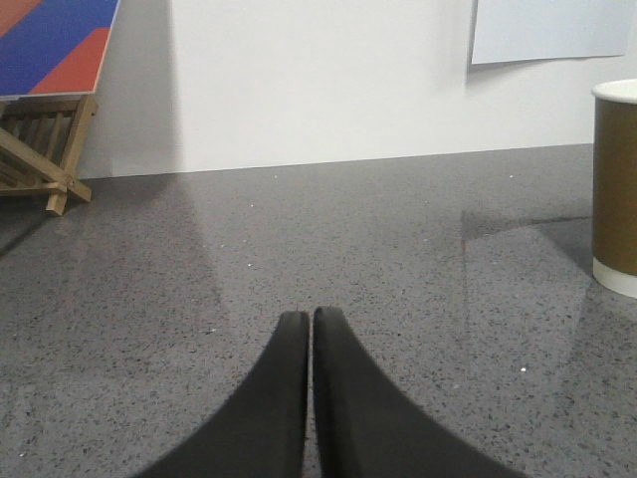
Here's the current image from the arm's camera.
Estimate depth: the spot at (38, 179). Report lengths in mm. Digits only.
562

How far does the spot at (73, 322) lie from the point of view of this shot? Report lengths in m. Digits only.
0.333

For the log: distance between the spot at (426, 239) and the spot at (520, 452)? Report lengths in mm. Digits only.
217

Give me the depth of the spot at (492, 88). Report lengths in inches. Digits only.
25.2

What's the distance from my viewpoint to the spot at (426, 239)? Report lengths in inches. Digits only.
16.2

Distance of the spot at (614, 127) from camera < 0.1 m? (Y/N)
N

